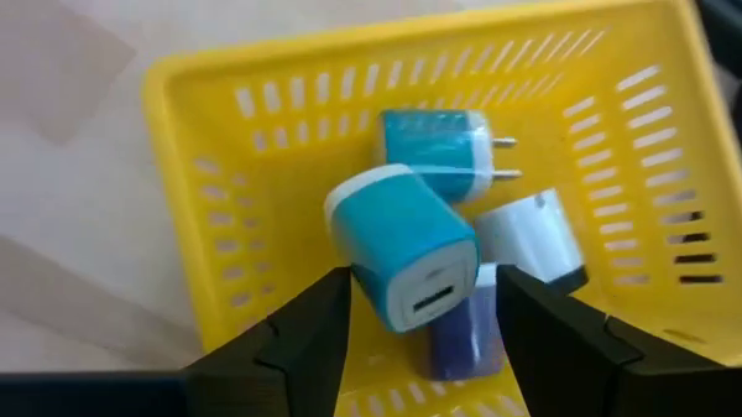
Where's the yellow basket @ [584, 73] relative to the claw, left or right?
right
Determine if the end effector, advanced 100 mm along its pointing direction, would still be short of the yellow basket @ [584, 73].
No.
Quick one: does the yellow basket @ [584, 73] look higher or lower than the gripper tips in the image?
Higher.
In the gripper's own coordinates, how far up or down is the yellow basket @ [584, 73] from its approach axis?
Up: 54 mm.
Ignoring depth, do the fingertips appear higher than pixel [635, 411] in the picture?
Yes.
